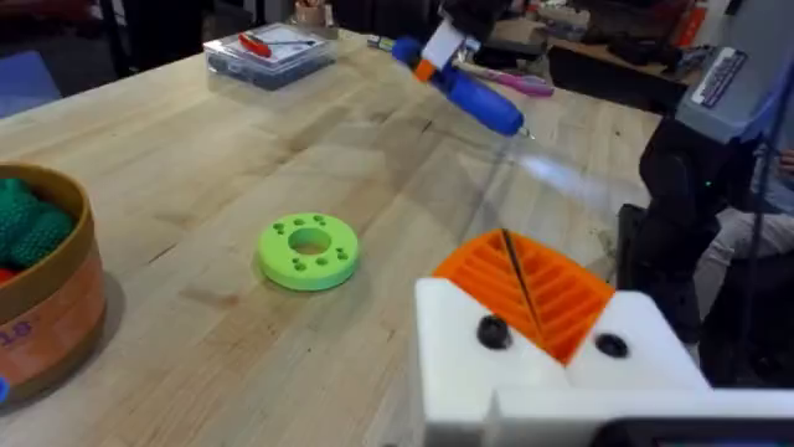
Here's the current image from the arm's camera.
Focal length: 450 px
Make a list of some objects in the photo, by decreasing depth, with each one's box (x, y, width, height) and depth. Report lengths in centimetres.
clear plastic organizer box: [203, 24, 132, 67], 70.4 cm
green plastic ring: [258, 214, 101, 77], 41.4 cm
green textured ball: [0, 179, 74, 90], 27.6 cm
brown pot: [0, 164, 105, 240], 25.5 cm

